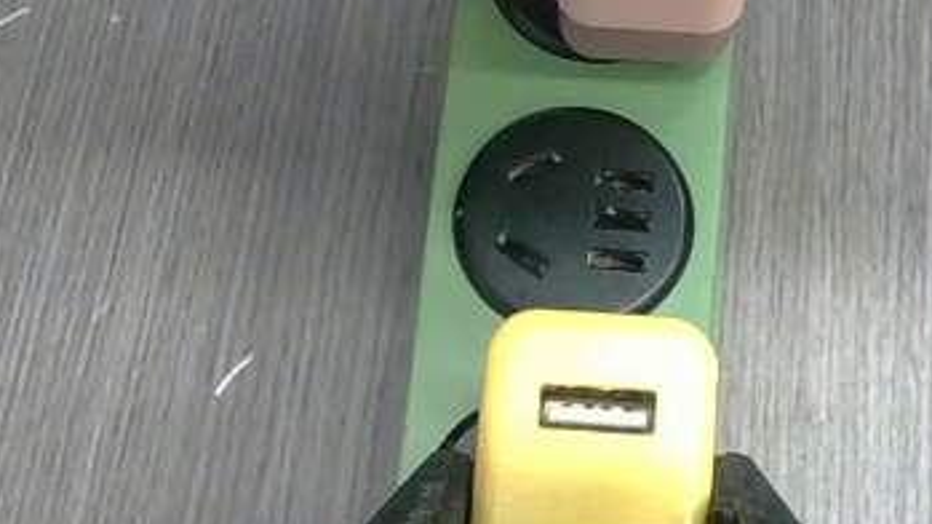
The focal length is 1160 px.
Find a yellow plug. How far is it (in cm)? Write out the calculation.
Pixel: (588, 485)
Edges: (474, 490), (708, 507)
Apparent span = √((708 − 474)² + (507 − 490)²) = 235 px
Physical span ≈ 2.5 cm
Depth = focal length × physical span ÷ apparent span = 1160 × 2.5 ÷ 235 = 12.3 cm
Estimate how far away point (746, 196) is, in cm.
22.6
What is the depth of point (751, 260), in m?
0.222
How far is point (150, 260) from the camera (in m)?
0.223
